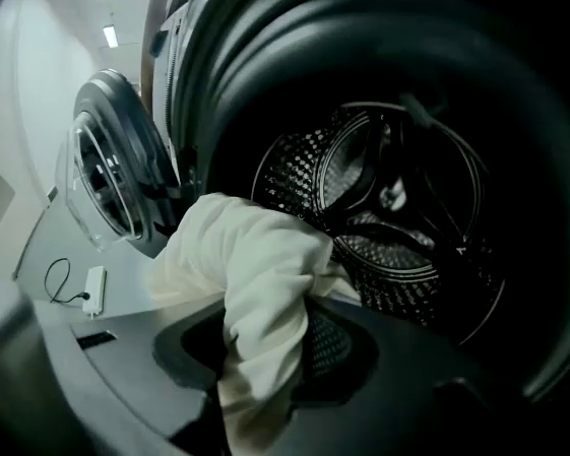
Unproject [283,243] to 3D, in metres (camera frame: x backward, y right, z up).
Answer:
(-0.091, -0.001, -0.009)

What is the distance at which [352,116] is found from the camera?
375 millimetres

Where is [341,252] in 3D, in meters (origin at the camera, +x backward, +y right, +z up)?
(-0.566, 0.215, -0.092)

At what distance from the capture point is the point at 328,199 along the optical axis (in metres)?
0.55

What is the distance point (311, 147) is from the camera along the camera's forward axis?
1.427 ft

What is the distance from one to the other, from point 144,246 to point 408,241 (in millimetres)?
732

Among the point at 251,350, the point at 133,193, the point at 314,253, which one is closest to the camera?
the point at 251,350

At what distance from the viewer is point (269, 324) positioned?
0.07m

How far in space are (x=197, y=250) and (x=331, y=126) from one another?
505 millimetres

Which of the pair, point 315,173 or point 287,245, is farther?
point 315,173

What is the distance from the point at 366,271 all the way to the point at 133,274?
0.95 m

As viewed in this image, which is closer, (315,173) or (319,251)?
(319,251)

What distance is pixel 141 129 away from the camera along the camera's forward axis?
5.11 inches

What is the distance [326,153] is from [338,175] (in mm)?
84

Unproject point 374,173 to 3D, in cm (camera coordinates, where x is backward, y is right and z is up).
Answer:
(-40.5, 26.3, 15.6)

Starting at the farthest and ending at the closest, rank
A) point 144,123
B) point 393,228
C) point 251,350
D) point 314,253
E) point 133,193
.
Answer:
point 393,228 > point 133,193 > point 144,123 > point 314,253 > point 251,350

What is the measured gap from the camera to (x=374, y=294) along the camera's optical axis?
42.2 centimetres

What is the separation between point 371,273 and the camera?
492 mm

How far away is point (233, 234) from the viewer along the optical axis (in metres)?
0.10

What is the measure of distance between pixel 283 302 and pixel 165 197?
223 mm

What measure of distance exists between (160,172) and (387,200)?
1.736 ft

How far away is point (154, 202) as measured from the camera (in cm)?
18.7

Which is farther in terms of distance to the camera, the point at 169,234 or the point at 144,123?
the point at 169,234
